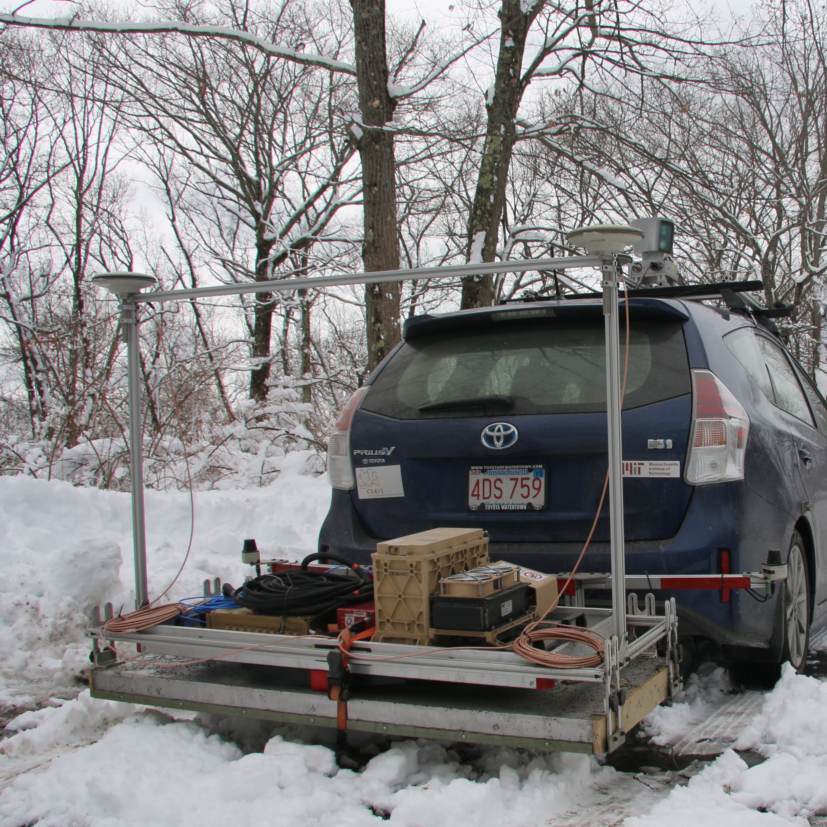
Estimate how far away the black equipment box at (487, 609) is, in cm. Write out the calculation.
Opposite edges: (430, 618), (529, 603)
True span ≈ 33.6 cm
Span in the image = √((529 − 430)² + (618 − 603)²) = 100 px
Focal length ≈ 860 px
Distance from the camera = focal length × true span ÷ span in the image = 860 × 33.6 ÷ 100 = 289.0 cm
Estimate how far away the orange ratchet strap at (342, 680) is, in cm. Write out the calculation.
Opposite edges: (367, 621), (337, 723)
True span ≈ 34.7 cm
Span in the image = √((367 − 337)² + (723 − 621)²) = 106 px
Distance from the camera = focal length × true span ÷ span in the image = 860 × 34.7 ÷ 106 = 281.5 cm
